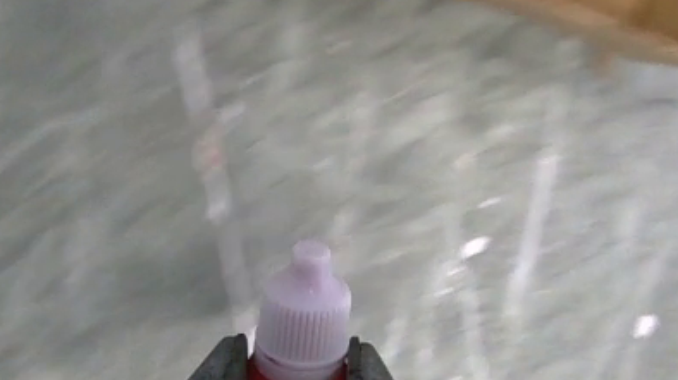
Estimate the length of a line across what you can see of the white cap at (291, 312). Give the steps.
Actual span ≈ 1.5 cm
Edges: (261, 310), (348, 318)
Apparent span = √((348 - 261)² + (318 - 310)²) = 87 px
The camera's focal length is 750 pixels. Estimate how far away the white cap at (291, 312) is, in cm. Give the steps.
Depth = focal length · actual span / apparent span = 750 · 1.5 / 87 = 12.9 cm
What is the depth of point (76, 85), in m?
0.171
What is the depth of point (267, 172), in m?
0.201
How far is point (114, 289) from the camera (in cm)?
18.6
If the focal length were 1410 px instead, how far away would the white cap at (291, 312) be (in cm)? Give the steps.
Depth = focal length · actual span / apparent span = 1410 · 1.5 / 87 = 24.3 cm
